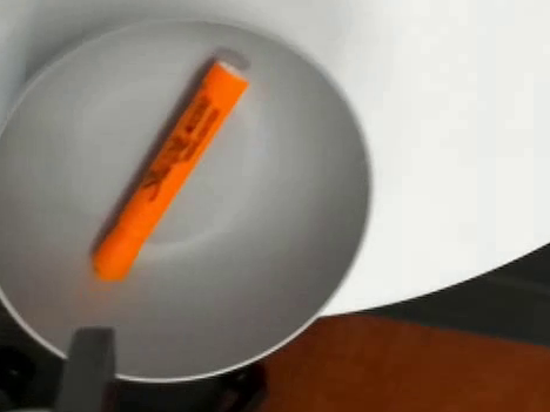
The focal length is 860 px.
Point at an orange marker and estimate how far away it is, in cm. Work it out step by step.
Position in the image: (220, 88)
Endpoints: (100, 276), (233, 68)
Apparent span = √((233 − 100)² + (276 − 68)²) = 247 px
True span ≈ 11.9 cm
Depth = focal length × true span / apparent span = 860 × 11.9 / 247 = 41.4 cm
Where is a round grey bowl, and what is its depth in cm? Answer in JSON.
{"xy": [252, 247], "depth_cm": 43.7}
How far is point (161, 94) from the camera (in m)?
0.40
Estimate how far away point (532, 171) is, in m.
0.47
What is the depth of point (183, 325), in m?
0.42
